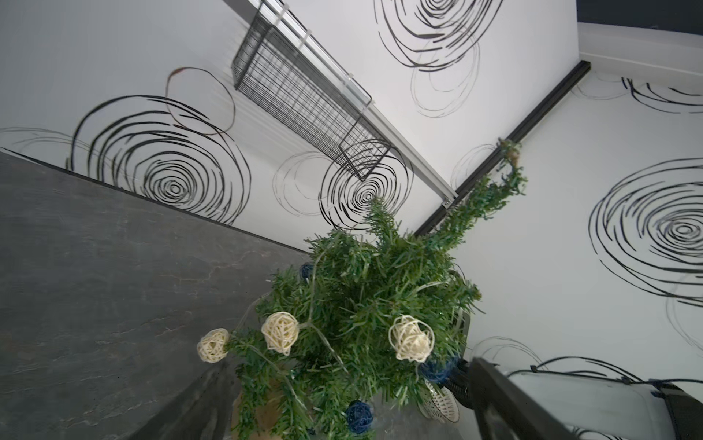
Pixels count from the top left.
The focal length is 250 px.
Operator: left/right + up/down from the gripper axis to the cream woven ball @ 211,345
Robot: 5.6 inches left / 5.2 inches down
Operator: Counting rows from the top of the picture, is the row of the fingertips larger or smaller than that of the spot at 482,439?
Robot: smaller
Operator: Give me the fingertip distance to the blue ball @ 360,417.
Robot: 8.0 inches
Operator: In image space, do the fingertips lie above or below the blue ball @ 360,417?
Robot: above
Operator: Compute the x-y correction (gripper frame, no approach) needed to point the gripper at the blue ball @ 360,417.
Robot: 0.4 inches right / 7.4 inches down
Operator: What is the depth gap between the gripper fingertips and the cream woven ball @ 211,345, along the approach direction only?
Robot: 4.3 inches
